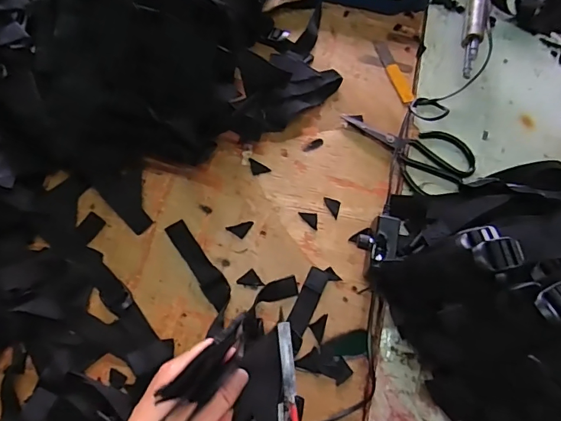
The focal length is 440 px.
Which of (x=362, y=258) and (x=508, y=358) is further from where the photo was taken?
(x=362, y=258)

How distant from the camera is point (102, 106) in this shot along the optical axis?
0.503m

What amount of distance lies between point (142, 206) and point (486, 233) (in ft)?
1.319

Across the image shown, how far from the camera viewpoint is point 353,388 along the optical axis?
502 mm

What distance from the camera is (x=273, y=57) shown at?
621mm

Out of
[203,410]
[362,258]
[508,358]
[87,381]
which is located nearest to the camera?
[203,410]

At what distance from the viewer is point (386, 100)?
60.7cm

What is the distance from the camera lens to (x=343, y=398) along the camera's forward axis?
499mm

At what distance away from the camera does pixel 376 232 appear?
0.510 metres

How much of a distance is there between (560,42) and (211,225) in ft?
1.860

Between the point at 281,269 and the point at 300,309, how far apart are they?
5.3cm

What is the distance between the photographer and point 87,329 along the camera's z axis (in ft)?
1.674

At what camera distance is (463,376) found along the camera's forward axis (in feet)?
1.404

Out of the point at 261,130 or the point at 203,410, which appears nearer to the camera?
the point at 203,410

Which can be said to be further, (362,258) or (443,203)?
(362,258)

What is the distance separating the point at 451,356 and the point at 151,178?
1.349 ft

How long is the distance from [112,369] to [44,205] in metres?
0.215

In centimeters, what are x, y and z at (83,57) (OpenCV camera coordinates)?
(-22.3, -17.4, 49.8)

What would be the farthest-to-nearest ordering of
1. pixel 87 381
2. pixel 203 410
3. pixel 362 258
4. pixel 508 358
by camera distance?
pixel 362 258
pixel 87 381
pixel 508 358
pixel 203 410

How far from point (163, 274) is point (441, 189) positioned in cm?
36.3

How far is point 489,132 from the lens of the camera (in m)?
0.591

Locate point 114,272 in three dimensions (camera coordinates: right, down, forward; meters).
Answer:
(-0.203, 0.076, 0.538)

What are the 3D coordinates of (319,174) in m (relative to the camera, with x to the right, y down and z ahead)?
(0.052, -0.047, 0.578)
